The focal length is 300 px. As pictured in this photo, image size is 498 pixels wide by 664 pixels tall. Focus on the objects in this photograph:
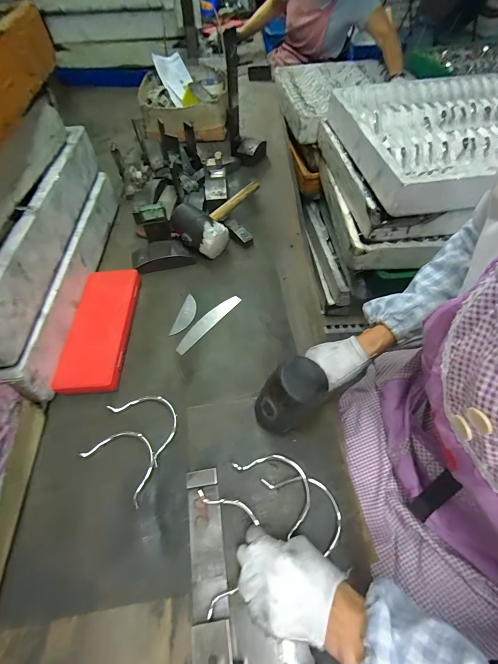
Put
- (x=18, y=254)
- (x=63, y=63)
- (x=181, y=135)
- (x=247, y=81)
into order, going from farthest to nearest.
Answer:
(x=247, y=81), (x=63, y=63), (x=181, y=135), (x=18, y=254)

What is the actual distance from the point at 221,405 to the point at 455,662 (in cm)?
34.7

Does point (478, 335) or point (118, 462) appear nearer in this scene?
point (478, 335)

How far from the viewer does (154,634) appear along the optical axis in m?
0.334

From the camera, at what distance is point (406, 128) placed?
841 mm

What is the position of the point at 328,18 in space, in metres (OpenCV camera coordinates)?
(0.372, -1.475, 1.432)

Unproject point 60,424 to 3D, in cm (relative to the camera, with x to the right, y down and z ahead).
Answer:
(-28.4, 14.0, 46.1)

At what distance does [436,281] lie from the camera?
1.361 ft

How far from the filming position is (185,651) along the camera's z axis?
32.4 cm

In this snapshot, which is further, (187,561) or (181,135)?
(181,135)

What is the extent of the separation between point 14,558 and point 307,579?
0.355 metres

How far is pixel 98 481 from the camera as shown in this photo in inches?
16.50

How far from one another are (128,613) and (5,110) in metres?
0.679

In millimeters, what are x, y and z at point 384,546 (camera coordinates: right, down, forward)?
(201, 319, 453)

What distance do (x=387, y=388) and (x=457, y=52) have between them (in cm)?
198.0

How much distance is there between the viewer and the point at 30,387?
0.444 meters

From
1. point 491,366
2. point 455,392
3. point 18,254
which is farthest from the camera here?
point 18,254

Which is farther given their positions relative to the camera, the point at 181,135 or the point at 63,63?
the point at 63,63

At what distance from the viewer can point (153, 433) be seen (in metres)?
0.457

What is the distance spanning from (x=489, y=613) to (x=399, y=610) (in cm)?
19.8

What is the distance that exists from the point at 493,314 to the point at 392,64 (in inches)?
73.38

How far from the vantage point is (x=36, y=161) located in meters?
0.510

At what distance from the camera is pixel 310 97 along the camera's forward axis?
4.272 feet
